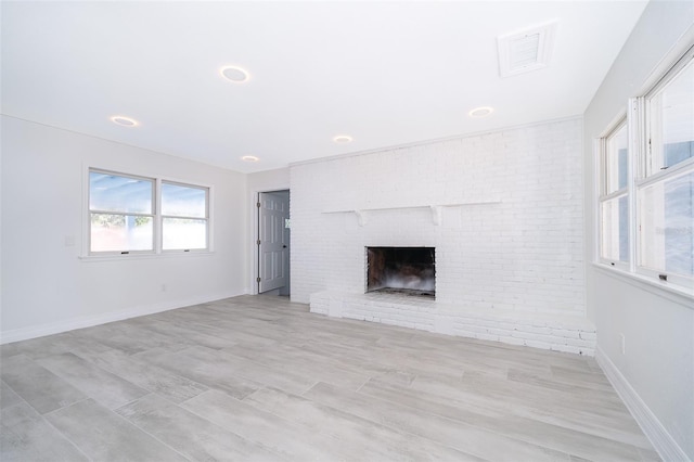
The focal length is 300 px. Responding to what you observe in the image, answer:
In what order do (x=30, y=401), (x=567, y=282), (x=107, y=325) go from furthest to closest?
(x=107, y=325) > (x=567, y=282) > (x=30, y=401)

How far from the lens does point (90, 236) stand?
13.1ft

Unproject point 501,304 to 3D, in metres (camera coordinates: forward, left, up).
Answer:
(3.63, -1.90, -0.90)

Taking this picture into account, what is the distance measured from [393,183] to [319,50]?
248 cm

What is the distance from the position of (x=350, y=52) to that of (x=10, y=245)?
13.9 ft

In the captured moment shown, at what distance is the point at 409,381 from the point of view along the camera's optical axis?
93.1 inches

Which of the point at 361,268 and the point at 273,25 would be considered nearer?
the point at 273,25

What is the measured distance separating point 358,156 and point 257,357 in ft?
10.5

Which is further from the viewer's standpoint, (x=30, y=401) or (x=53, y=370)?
(x=53, y=370)

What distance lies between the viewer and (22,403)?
6.80 ft

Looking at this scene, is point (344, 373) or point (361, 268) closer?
point (344, 373)

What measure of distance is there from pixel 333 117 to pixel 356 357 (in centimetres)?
256

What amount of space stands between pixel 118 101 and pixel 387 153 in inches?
128

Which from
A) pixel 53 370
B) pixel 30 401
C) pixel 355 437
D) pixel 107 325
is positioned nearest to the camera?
pixel 355 437

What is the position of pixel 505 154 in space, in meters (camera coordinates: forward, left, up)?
(3.62, -1.95, 0.94)

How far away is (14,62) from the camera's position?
7.50 feet

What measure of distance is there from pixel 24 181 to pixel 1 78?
1.40m

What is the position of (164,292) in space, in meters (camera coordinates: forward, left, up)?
(4.78, 2.96, -0.99)

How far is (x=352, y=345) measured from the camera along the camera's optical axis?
3.19 m

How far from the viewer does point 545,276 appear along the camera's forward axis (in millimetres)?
3418

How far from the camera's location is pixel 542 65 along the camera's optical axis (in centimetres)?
231

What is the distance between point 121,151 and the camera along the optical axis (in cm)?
429

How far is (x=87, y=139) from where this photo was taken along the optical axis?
12.9 ft
